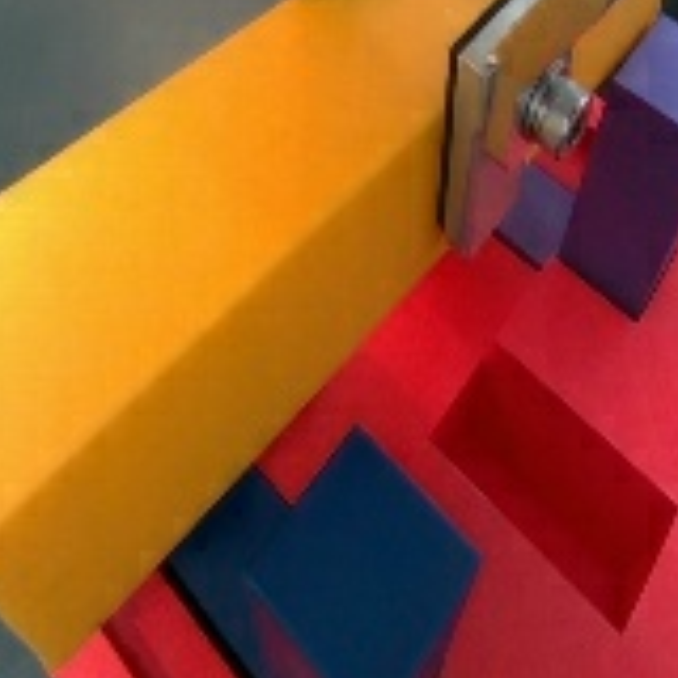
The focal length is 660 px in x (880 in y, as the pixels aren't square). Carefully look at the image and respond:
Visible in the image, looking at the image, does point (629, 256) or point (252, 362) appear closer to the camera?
point (252, 362)

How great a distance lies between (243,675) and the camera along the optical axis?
0.174 metres

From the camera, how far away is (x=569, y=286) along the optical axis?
0.693ft

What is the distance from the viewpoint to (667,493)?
0.595 ft

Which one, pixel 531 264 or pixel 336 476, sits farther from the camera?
pixel 531 264

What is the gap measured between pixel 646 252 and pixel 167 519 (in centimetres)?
14.9

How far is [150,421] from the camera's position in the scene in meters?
0.090

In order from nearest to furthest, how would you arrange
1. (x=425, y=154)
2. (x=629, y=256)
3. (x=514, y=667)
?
(x=425, y=154) → (x=514, y=667) → (x=629, y=256)

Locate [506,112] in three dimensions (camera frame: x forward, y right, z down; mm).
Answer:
(108, 28, -28)

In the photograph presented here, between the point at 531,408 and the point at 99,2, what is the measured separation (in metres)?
0.290

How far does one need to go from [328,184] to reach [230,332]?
0.080 feet

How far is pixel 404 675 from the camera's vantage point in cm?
10.9

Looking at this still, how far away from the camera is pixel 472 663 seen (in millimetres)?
163

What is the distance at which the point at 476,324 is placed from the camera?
8.59 inches

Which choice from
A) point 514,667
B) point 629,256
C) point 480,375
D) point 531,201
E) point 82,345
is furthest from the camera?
point 531,201

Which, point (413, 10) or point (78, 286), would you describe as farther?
point (413, 10)

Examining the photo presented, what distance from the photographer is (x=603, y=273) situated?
205 millimetres

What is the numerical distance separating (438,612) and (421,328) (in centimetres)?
11.1

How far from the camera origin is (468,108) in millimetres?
108

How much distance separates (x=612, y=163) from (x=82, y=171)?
0.145 metres

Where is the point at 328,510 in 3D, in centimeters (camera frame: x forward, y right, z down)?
(12.0, -0.2, 2.3)

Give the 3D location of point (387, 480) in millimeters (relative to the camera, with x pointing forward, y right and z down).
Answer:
(123, 9, 19)

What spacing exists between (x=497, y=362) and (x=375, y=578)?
0.105m
